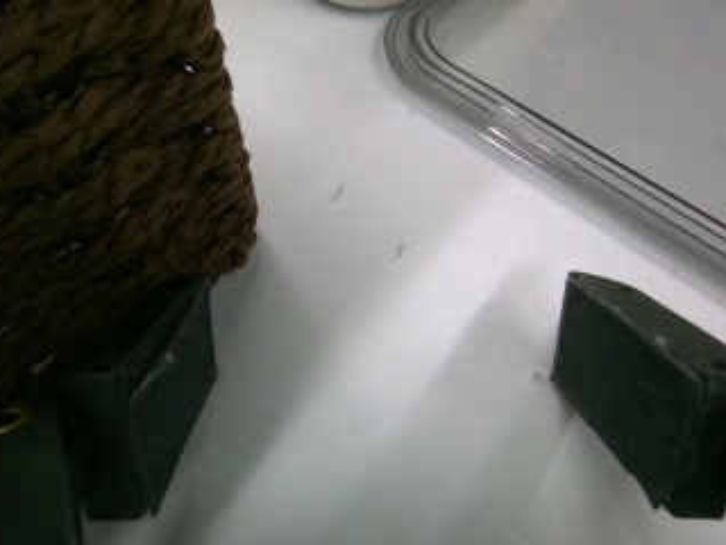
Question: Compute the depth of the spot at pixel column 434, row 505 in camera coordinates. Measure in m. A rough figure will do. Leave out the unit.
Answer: 0.09

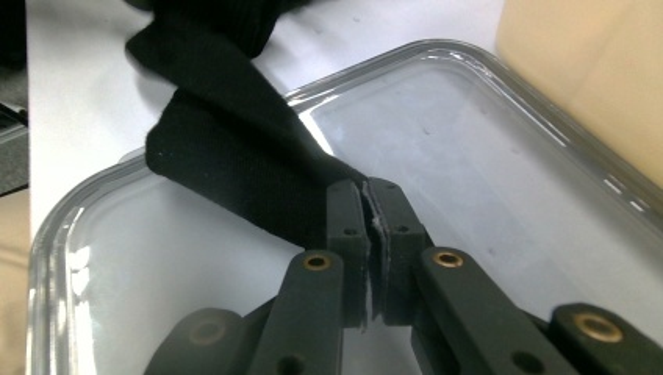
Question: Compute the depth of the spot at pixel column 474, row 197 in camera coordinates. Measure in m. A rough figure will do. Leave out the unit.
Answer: 0.12

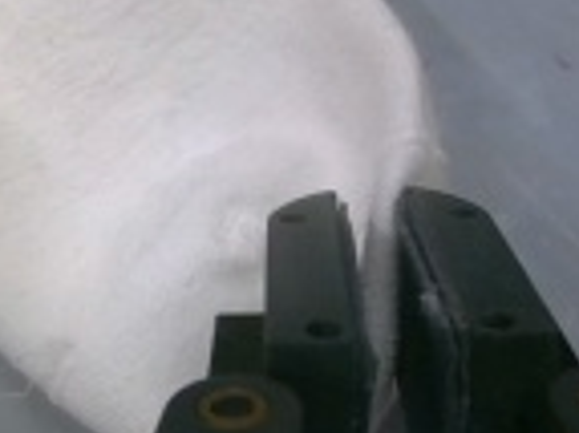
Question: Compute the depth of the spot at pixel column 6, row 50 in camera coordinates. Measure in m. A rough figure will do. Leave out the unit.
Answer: 0.13

